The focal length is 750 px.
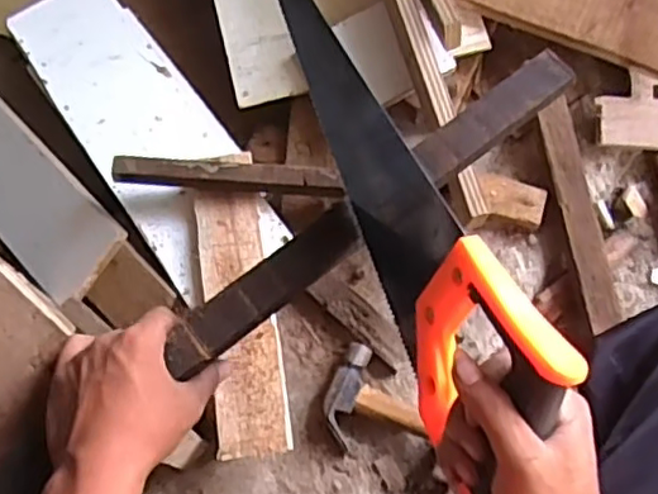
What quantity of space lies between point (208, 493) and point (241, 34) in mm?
461

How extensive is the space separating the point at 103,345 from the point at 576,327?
1.523ft

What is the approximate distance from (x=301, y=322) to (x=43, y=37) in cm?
42.2

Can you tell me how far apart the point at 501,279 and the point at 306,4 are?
26.6 centimetres

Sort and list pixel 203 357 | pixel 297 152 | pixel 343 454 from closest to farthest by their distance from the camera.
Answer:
pixel 203 357 → pixel 343 454 → pixel 297 152

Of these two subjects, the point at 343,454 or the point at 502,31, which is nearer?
the point at 343,454

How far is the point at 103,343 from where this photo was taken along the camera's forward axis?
46.5 centimetres

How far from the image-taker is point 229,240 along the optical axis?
71.0cm

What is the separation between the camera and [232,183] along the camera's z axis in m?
0.722

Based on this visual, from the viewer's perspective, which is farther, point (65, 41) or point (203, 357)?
point (65, 41)

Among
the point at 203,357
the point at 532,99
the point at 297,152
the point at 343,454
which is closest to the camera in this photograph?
the point at 203,357

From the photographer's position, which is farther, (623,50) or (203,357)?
(623,50)

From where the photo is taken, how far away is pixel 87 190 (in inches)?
29.16

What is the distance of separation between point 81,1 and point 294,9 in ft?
1.204

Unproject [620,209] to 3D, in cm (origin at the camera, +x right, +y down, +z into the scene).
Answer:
(30.4, -3.9, 78.6)

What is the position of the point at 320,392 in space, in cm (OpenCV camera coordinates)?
(-0.8, 13.8, 71.4)

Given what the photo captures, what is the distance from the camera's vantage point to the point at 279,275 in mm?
507

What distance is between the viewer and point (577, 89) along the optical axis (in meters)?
0.805

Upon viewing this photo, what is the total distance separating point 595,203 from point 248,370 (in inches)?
15.76

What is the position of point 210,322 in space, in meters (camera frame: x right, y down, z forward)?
(-0.079, 0.050, 0.499)

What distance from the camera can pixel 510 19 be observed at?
2.555ft

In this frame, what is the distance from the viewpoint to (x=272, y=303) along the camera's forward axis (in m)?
0.502

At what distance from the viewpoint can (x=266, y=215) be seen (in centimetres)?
72.9
